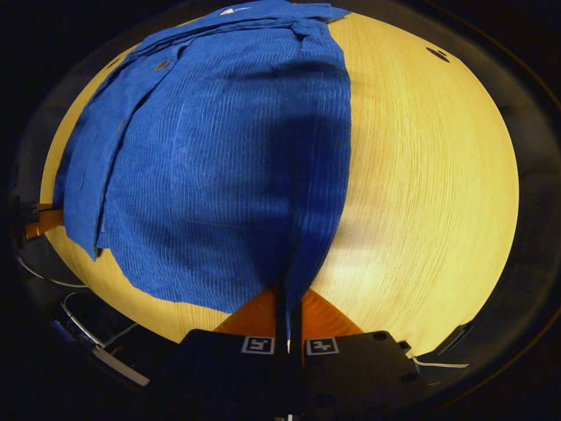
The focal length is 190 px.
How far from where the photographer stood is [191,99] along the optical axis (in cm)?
12.3

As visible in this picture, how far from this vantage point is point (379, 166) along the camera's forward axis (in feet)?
0.418

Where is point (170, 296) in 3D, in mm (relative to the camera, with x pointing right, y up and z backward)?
(-100, -88, -132)

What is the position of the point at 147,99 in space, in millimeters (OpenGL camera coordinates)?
(-134, 129, -119)

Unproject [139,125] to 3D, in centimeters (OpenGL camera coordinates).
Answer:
(-13.4, 9.4, -12.4)

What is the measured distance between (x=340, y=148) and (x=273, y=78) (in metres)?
0.091

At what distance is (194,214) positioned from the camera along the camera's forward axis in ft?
0.432

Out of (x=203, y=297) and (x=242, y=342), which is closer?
(x=242, y=342)

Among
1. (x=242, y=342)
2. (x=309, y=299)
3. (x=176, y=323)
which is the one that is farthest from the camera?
(x=176, y=323)

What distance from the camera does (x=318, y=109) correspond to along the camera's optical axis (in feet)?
0.387

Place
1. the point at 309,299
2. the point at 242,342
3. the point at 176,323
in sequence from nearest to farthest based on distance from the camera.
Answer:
1. the point at 242,342
2. the point at 309,299
3. the point at 176,323

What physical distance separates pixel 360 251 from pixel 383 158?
85 mm

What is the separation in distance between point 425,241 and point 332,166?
110 millimetres

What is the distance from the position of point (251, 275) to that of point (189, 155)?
0.372ft

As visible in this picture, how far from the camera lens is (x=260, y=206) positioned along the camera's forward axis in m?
0.127

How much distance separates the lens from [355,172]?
12.9 centimetres

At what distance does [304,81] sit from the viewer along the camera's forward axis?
0.385 ft

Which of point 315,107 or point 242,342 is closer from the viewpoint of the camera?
point 242,342

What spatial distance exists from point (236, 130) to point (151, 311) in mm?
230

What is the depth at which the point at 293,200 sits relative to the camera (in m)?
0.123

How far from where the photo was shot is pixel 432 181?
4.88 inches

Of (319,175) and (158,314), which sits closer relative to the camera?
(319,175)

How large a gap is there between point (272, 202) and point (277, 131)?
0.057 metres
